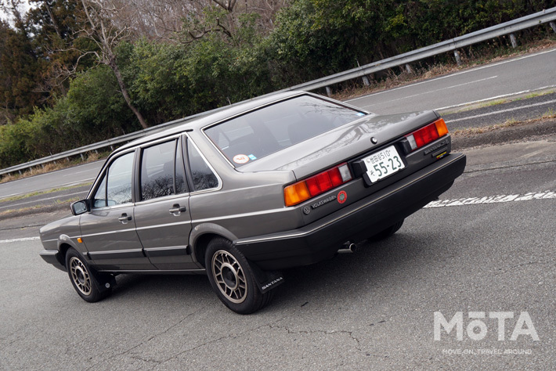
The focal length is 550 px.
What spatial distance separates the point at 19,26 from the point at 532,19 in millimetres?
48692

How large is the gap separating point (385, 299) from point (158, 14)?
4087 cm

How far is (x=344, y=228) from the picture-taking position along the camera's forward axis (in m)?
3.90

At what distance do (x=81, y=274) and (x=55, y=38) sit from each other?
48.0m

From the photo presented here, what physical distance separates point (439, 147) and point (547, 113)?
13.3 feet

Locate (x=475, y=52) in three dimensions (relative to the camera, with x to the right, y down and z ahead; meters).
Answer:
(6.78, -4.58, 18.77)

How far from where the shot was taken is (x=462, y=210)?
5.54 m

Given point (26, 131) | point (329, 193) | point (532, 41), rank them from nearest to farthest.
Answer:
1. point (329, 193)
2. point (532, 41)
3. point (26, 131)

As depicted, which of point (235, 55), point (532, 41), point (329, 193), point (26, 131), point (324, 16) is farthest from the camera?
point (26, 131)

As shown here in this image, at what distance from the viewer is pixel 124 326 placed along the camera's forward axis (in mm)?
5059

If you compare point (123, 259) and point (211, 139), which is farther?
point (123, 259)

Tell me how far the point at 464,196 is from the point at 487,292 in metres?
2.53

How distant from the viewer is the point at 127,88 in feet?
109

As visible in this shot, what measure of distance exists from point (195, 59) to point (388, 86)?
10.8 metres

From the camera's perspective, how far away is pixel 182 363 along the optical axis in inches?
154

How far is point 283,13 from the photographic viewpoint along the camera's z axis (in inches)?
949

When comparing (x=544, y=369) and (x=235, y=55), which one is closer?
(x=544, y=369)

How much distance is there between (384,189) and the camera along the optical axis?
13.8ft

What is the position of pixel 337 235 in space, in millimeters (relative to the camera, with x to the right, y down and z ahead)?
(424, 352, 3873)

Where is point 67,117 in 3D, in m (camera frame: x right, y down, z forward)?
(-13.29, -4.33, 34.59)

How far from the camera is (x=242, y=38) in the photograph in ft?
89.6

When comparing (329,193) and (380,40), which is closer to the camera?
(329,193)

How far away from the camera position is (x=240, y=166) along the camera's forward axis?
4.27m
